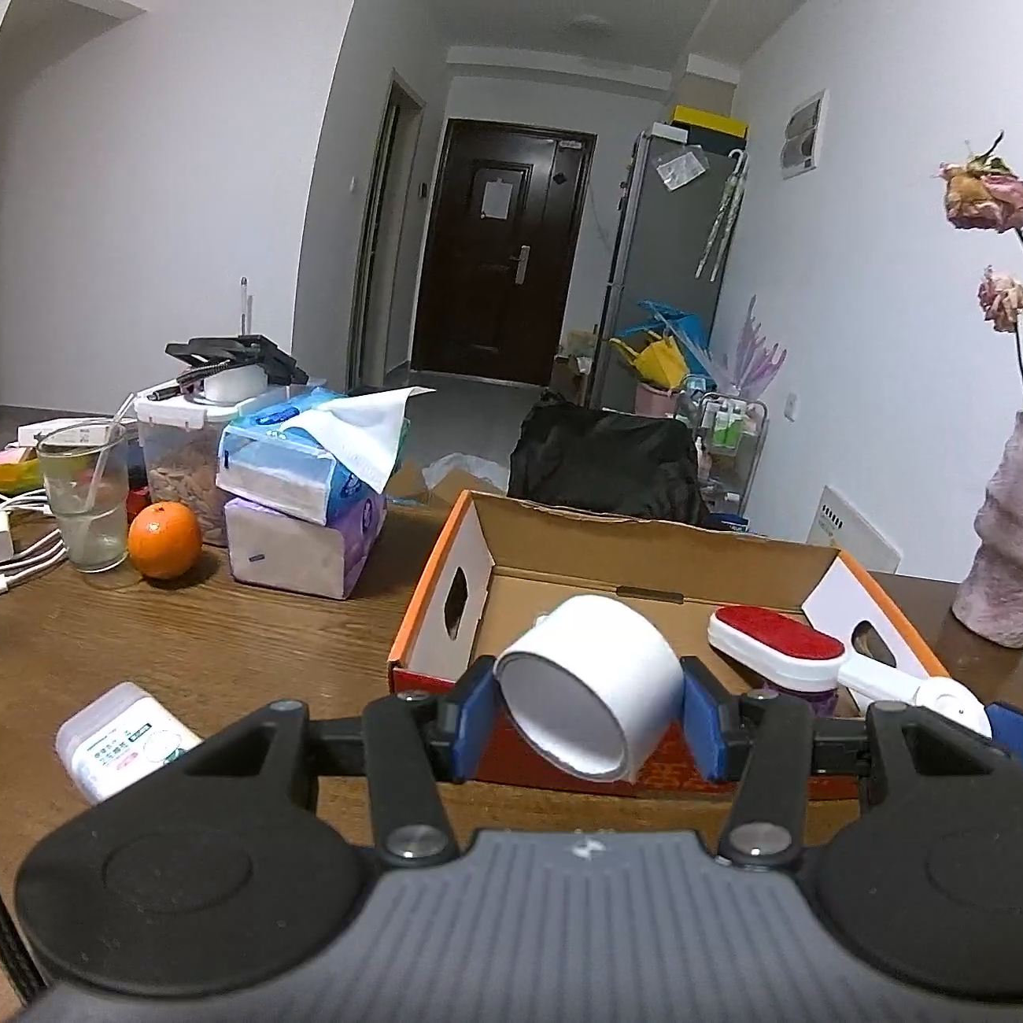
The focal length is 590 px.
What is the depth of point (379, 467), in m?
0.414
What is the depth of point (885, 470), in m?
1.249
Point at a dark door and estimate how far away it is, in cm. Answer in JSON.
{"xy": [500, 245], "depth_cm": 419.4}
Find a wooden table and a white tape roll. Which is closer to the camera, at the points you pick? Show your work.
Wooden table: pixel (224, 630), depth ≈ 34.3 cm
White tape roll: pixel (594, 685), depth ≈ 12.3 cm
Depths: 12.3 < 34.3
Answer: white tape roll
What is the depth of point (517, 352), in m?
4.570
